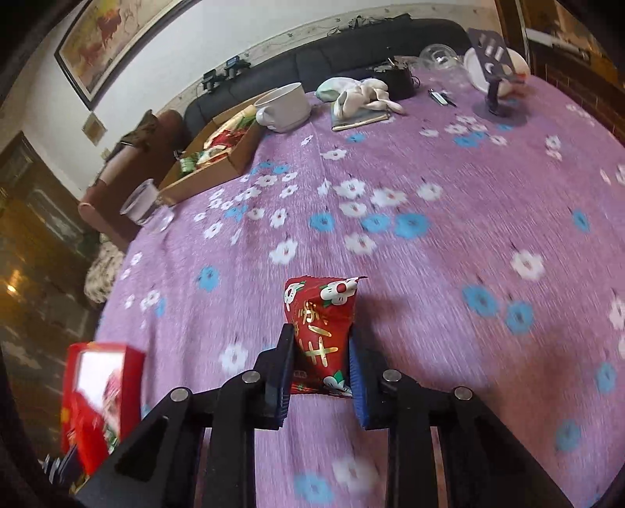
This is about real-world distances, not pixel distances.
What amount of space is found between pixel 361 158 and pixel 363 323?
6.81 inches

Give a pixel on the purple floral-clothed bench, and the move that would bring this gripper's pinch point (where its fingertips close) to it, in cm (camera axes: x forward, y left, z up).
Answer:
(430, 274), offset (1.1, -6.9, 3.4)

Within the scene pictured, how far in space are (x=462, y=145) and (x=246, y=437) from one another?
28.0cm

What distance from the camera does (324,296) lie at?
0.108 meters

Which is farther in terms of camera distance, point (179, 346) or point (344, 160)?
point (344, 160)

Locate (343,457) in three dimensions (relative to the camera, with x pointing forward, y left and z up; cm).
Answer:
(10.3, -1.4, -10.4)

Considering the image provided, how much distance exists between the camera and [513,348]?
0.097 metres

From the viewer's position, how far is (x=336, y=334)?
10.5 cm

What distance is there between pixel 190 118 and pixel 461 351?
170.0 centimetres

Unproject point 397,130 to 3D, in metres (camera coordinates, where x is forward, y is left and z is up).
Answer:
(0.241, -0.094, 0.166)

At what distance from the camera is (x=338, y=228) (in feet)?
0.613

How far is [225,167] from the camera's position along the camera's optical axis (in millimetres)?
300

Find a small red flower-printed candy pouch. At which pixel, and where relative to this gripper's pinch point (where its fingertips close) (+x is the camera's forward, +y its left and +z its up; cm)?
[320, 332], offset (-2.6, 0.0, 0.9)

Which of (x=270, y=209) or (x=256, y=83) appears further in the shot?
(x=256, y=83)

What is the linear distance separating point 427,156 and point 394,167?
3.9cm

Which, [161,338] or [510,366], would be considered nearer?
[510,366]

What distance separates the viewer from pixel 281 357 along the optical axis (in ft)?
0.297

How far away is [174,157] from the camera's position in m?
1.230

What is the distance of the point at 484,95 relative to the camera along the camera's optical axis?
0.743 feet
